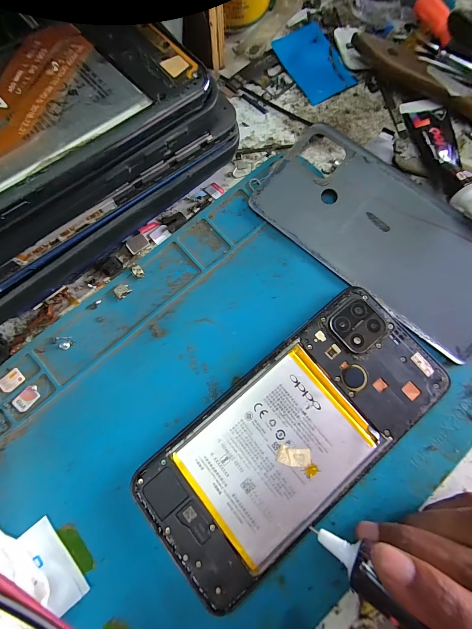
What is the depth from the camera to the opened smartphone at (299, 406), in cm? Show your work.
Edges: (172, 557), (403, 327)
True size parallel to the image plane ≈ 16.8 cm
Size in the image = √((403 - 172)² + (557 - 327)²) = 326 px
Focal length ≈ 260 px
Distance = focal length × true size / size in the image = 260 × 16.8 / 326 = 13.4 cm
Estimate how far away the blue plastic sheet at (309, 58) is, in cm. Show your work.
Edges: (291, 32), (335, 95)
True size parallel to the image plane ≈ 5.6 cm
Size in the image = √((335 - 291)² + (95 - 32)²) = 77 px
Distance = focal length × true size / size in the image = 260 × 5.6 / 77 = 18.9 cm
